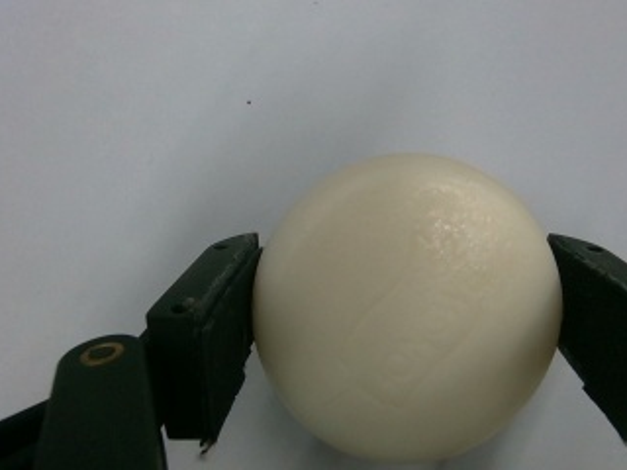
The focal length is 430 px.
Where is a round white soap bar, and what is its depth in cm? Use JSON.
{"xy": [408, 286], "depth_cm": 7.6}
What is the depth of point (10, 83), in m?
0.152
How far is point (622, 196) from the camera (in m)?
0.134
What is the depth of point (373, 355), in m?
0.076
